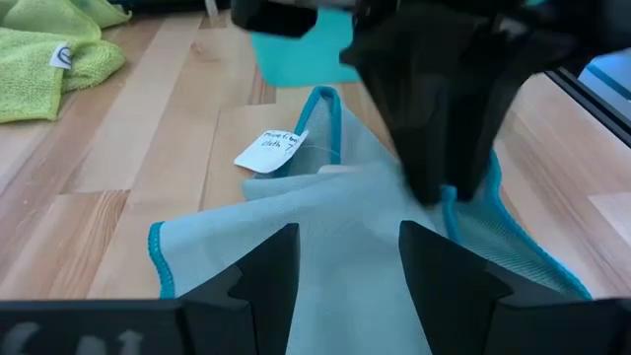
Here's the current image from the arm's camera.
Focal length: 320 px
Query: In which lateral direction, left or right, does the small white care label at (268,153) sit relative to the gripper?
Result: left
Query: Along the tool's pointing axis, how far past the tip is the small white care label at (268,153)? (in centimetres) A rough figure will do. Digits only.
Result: 10
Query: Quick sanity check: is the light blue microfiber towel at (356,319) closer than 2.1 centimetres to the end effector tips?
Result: No.
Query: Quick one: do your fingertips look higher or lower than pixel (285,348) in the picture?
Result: Higher.
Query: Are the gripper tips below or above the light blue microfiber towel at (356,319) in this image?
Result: Above.
